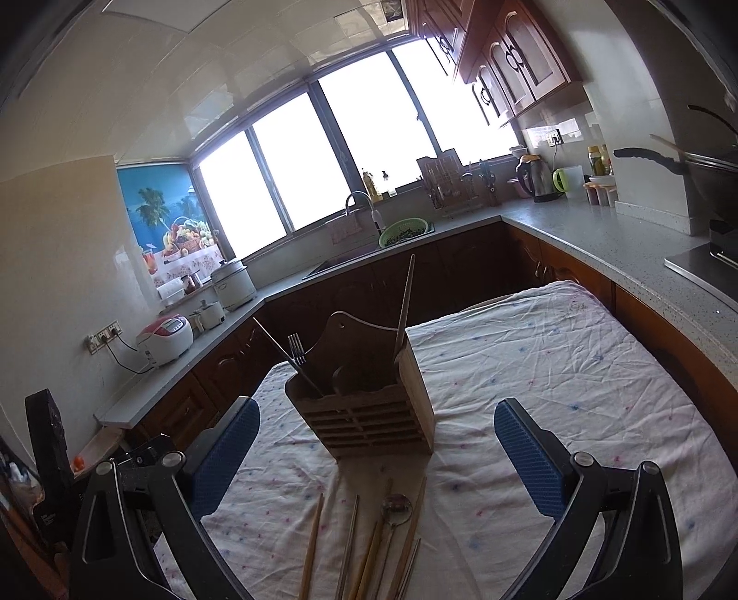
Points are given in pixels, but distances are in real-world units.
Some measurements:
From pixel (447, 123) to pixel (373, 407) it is 2128 millimetres.
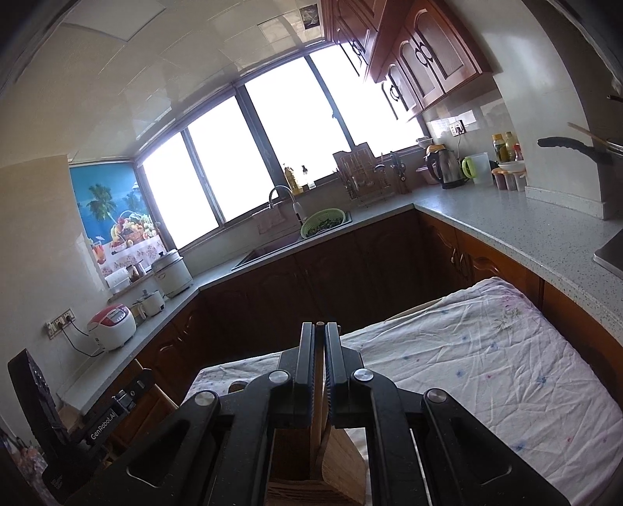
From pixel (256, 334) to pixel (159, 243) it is 1471 millimetres.
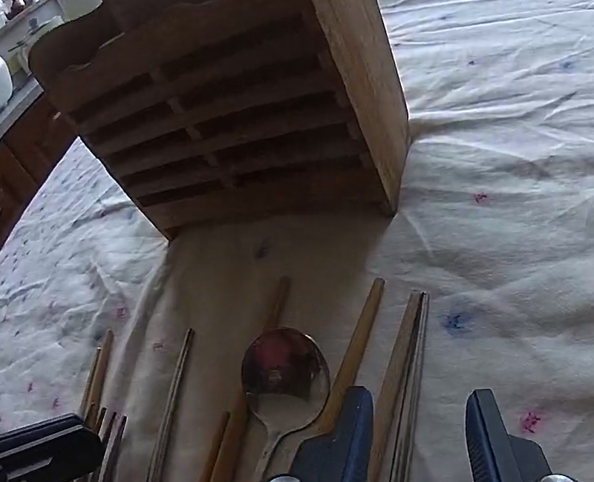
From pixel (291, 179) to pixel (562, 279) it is 120 millimetres.
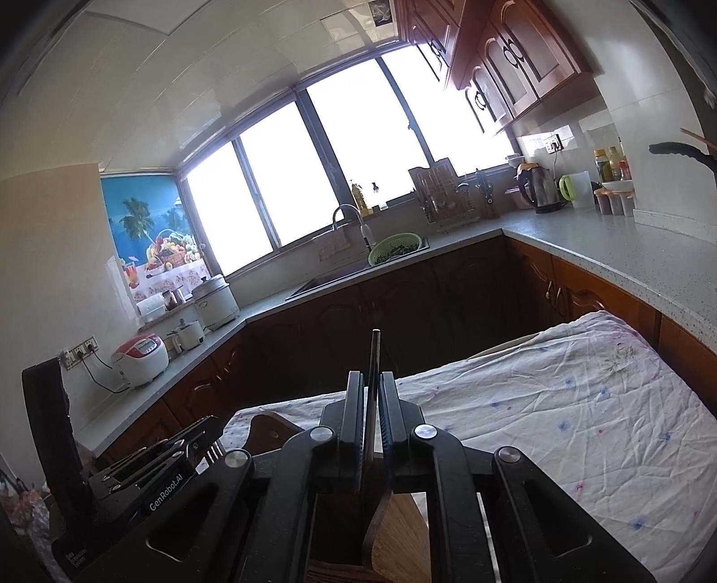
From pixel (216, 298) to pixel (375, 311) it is 1017 millimetres.
